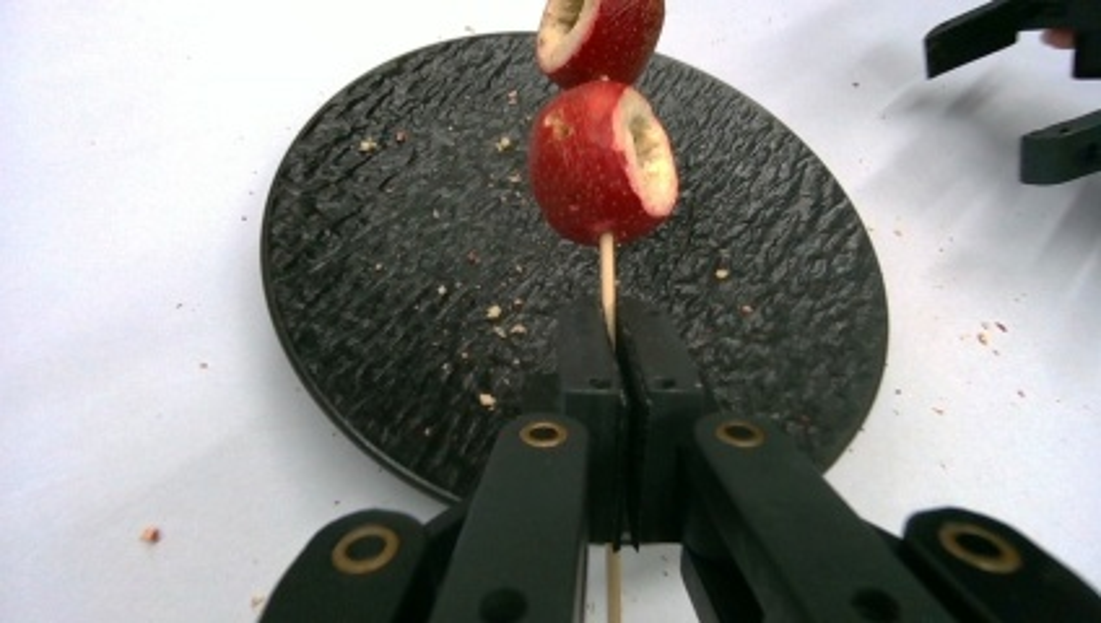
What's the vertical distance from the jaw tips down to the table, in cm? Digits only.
6.6

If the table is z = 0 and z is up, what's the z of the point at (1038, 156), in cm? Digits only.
4.1

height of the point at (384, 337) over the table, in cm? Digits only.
1.6

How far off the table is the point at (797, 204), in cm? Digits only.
1.8

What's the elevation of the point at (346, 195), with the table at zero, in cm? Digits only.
1.7

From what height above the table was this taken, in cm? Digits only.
16.4

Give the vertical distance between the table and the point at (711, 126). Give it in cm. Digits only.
1.7

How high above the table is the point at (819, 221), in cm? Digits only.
1.9

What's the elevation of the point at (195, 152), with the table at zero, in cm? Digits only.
0.0

